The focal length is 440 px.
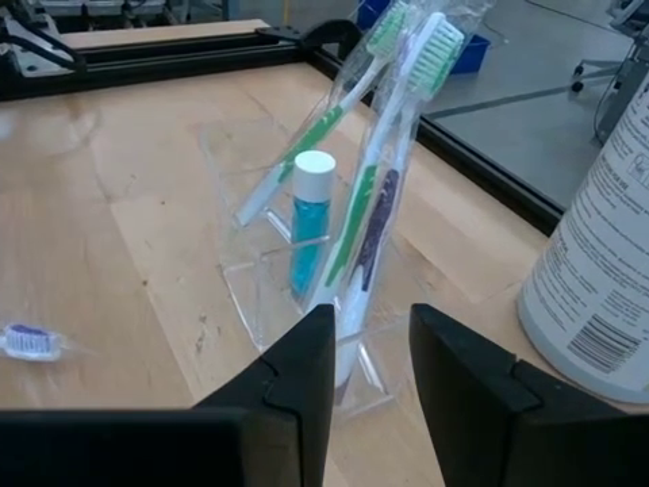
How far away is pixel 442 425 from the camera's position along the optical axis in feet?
0.271

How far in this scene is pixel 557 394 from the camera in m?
0.062

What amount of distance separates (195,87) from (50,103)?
14.8 cm

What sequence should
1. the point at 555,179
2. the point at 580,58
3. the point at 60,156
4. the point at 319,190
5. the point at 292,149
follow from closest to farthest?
the point at 319,190
the point at 292,149
the point at 60,156
the point at 555,179
the point at 580,58

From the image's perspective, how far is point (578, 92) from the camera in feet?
9.291

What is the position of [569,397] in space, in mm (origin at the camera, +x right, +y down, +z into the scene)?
(35, 22, 61)

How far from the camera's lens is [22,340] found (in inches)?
8.88

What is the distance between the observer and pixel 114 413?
0.116 feet

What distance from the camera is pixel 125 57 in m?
0.508

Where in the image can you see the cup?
(302, 290)

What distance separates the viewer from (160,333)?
0.255 metres

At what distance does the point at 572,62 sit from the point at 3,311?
3.961 m

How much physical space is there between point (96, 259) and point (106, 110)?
8.78 inches

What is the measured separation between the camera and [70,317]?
25.8 cm

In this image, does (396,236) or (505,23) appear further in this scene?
(505,23)

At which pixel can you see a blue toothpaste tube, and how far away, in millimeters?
[307, 223], 245 millimeters

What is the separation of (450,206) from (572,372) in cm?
17.1

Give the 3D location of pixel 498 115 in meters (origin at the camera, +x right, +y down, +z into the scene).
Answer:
(0.983, -0.724, 2.456)

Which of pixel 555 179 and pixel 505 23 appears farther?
pixel 505 23
